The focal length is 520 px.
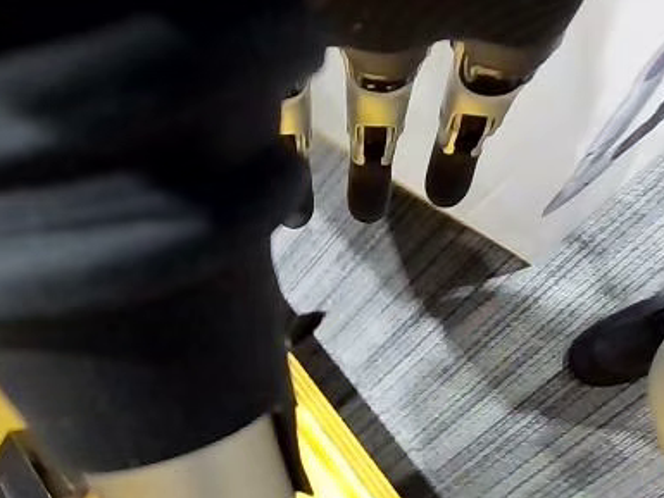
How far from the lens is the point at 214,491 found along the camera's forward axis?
2.75 inches

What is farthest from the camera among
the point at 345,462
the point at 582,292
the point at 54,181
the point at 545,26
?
the point at 582,292

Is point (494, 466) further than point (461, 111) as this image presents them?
Yes

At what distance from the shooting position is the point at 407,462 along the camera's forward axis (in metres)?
0.60

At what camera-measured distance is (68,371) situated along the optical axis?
62 millimetres

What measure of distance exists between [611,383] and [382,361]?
251 millimetres

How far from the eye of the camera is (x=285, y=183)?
0.222 ft

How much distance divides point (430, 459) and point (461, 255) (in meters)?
0.24

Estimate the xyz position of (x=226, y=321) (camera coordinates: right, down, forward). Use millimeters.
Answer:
(-14, 10, 67)

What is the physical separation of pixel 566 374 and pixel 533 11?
52.5 cm

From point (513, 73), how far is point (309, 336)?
0.59 metres

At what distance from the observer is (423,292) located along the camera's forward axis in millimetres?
606

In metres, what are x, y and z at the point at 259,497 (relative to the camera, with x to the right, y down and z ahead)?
(-0.011, 0.038, 0.075)

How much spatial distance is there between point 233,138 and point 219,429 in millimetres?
39

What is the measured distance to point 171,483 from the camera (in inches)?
2.66

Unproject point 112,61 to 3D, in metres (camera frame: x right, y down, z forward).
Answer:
(-0.020, -0.017, 0.049)

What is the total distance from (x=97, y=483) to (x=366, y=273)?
0.58 meters

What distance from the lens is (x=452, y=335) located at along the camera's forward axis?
0.58 meters

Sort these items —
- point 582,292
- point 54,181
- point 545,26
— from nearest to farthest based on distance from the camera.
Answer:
point 54,181 < point 545,26 < point 582,292

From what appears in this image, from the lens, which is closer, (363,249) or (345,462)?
(345,462)

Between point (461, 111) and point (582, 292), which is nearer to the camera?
point (461, 111)

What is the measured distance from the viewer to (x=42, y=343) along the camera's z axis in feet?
0.20

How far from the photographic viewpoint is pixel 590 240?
529 mm
